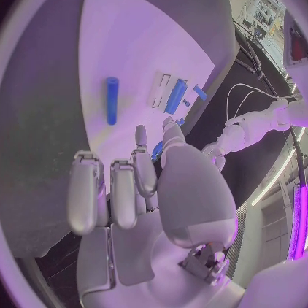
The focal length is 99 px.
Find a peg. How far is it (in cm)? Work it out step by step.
Pixel: (111, 100)
Opposite edges: (112, 77), (112, 125)
Size in pixels = 125 - 77 = 48 px
Real size ≈ 4.9 cm
Distance = focal length · real size / size in pixels = 99 · 4.9 / 48 = 10.1 cm
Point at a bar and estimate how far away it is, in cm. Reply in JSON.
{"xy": [175, 96], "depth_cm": 17.8}
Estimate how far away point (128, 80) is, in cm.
11.2
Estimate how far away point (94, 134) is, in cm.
12.4
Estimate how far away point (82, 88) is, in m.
0.074
